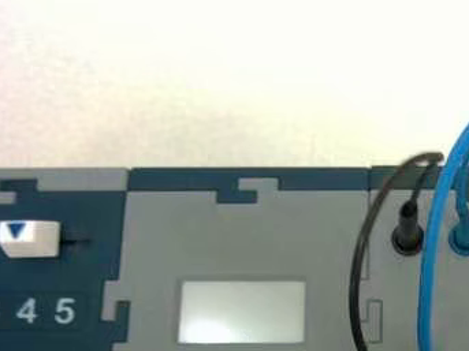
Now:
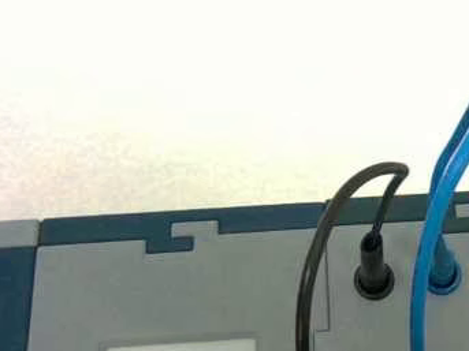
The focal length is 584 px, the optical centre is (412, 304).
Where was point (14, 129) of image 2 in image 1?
[92, 75]
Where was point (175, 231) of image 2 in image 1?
[242, 185]
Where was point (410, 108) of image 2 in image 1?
[452, 75]
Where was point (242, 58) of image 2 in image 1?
[299, 18]
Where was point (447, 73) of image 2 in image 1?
out of view
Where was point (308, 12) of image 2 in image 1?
out of view
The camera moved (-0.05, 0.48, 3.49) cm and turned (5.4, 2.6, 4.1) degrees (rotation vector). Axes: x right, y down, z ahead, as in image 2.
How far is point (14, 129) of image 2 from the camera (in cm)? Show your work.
Same point in image 1: (92, 75)
Lens distortion: too large to triangulate
Depth ≈ 30.8 cm
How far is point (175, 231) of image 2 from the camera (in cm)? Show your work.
Same point in image 1: (242, 185)
Lens distortion: small
With the camera's turn undone = (242, 185) rotated by (-5.4, -2.6, -4.1) degrees = (209, 253)
Disparity in x = 209 − 175 = 34 px
Pixels from centre = 209 − 412 = -203 px
Depth = (focal length × move right − pixels from centre × move ahead) / disparity = (584 × (-0.05) − (-203) × 3.49) / 34 = (-29.2 − (-708.47)) / 34 = 679.27 / 34 = 20.0 cm
